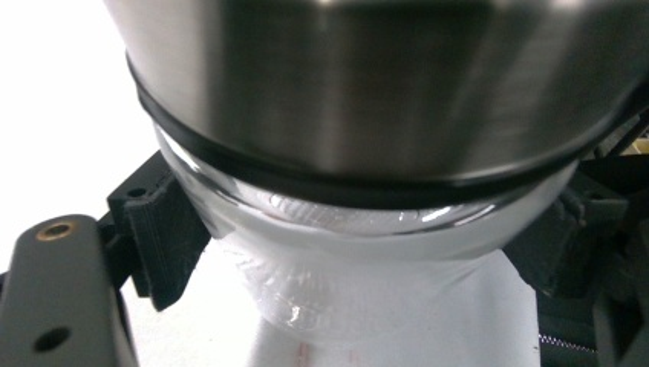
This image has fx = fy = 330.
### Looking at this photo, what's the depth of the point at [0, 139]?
19.1 centimeters

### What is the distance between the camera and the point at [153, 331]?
14.7 centimeters

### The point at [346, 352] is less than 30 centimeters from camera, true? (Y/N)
Y

